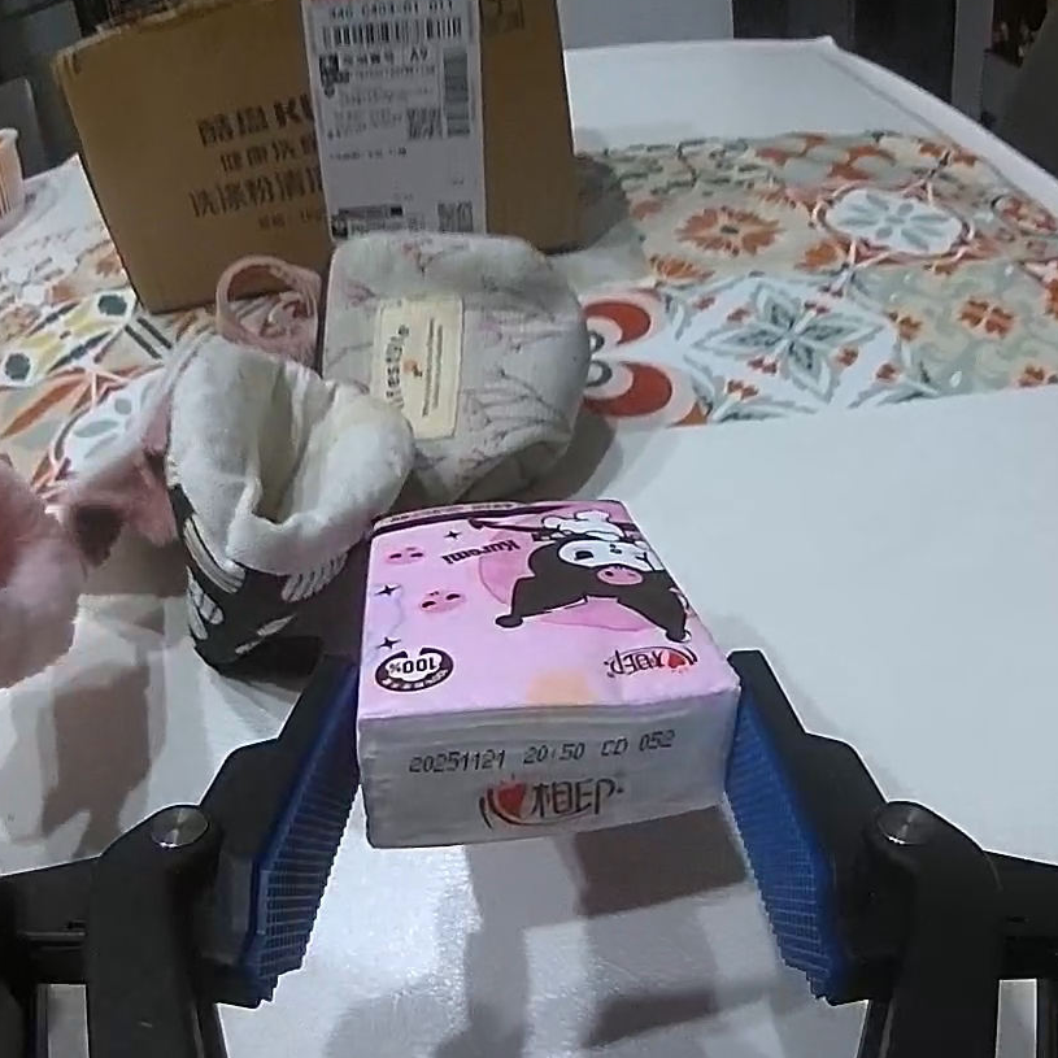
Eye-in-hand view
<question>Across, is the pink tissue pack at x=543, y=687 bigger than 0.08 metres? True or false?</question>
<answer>False.</answer>
